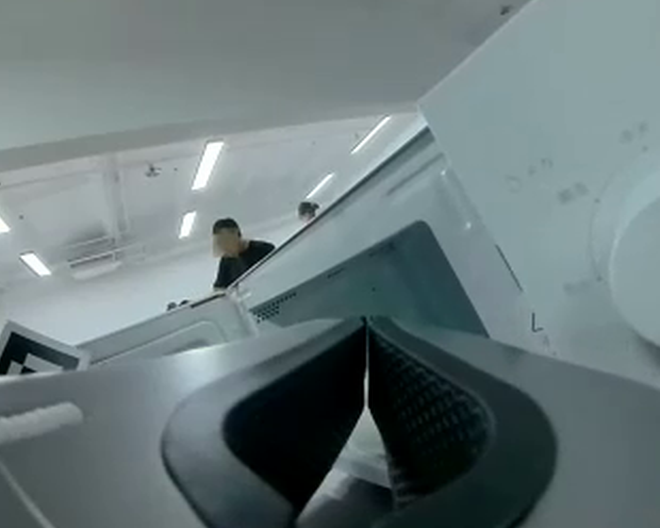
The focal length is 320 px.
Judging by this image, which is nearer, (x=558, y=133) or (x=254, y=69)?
(x=558, y=133)

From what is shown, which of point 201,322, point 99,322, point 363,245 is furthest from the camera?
point 99,322

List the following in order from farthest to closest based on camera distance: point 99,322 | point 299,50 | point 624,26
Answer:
point 99,322 > point 299,50 > point 624,26

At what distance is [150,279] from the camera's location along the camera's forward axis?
6082mm

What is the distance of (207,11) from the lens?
1930 mm

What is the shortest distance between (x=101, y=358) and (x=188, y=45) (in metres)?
2.361

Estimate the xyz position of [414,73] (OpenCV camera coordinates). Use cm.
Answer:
(90.2, -204.8, 300.3)

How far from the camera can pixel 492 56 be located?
0.209 feet

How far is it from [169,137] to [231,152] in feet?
7.934

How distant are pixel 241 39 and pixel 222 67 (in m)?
0.337

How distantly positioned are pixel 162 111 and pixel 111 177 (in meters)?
2.728

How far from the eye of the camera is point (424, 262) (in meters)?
0.463

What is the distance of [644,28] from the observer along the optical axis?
0.035 m

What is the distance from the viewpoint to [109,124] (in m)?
1.597

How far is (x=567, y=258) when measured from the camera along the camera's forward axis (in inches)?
2.86

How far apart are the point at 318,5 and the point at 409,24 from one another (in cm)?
131.5

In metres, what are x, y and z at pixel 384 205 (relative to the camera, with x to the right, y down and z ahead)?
(0.026, -0.028, 0.155)

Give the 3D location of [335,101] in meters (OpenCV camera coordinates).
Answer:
(0.020, -1.343, 2.457)

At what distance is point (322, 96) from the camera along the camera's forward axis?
2.404 m

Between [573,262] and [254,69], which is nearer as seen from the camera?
[573,262]

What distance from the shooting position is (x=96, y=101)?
1563 mm

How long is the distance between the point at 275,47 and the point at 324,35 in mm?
580

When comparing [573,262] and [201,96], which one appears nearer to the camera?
[573,262]
